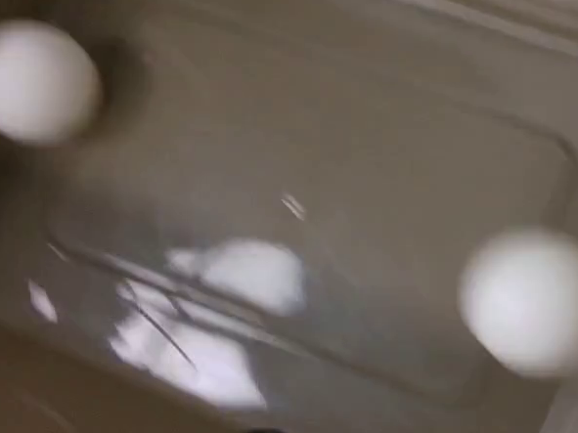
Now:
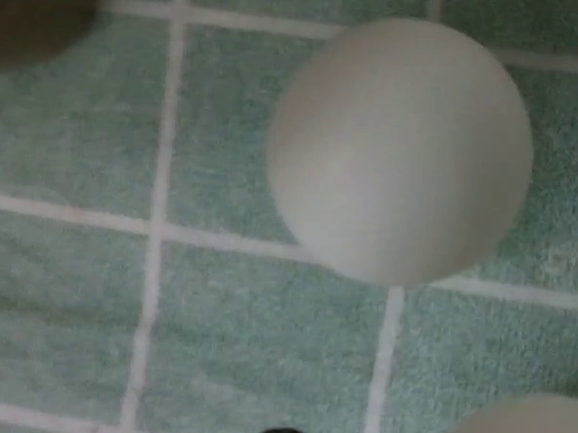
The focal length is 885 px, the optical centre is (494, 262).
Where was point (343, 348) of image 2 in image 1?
out of view
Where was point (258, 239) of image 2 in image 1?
out of view
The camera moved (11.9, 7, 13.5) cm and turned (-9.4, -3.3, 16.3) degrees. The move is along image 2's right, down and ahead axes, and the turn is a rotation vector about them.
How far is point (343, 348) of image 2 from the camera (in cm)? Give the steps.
Match in image 1: out of view, so can't triangulate
Estimated depth: about 16.3 cm
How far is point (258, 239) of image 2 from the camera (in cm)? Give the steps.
Match in image 1: out of view, so can't triangulate
Estimated depth: about 16.5 cm
